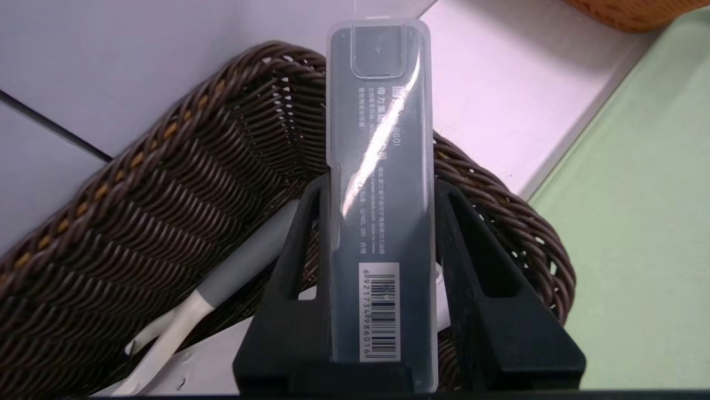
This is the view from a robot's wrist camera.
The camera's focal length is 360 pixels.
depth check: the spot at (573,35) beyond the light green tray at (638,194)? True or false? true
